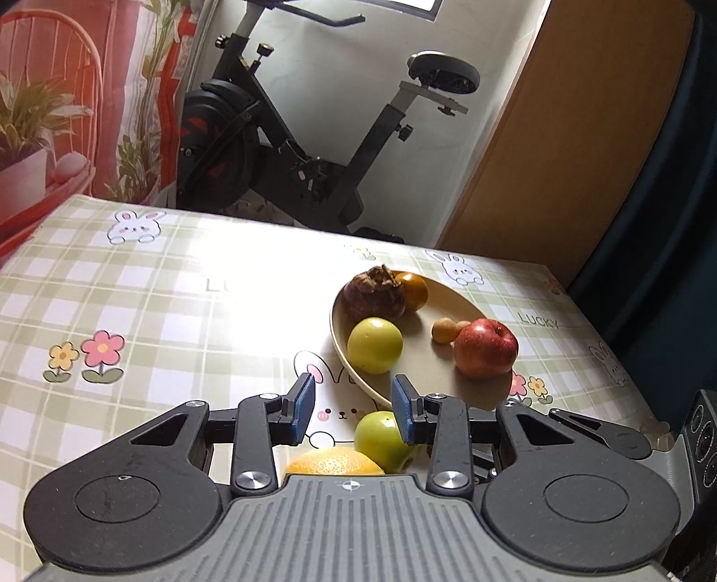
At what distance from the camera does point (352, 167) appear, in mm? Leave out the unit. 960
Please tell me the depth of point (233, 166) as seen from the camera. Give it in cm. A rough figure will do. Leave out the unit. 103
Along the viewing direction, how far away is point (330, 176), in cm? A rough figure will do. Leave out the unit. 101
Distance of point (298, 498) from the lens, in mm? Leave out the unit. 52
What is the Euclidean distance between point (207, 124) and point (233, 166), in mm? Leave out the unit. 188
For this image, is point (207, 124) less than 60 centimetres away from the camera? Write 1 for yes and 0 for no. 0
